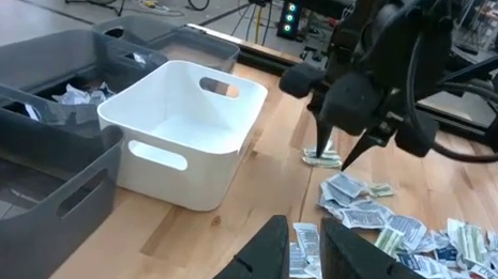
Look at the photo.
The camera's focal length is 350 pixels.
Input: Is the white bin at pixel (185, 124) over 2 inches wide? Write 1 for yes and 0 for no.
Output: 1
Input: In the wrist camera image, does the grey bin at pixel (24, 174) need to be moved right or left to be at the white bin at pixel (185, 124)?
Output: right
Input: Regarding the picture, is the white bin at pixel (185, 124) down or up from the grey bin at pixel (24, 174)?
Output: up
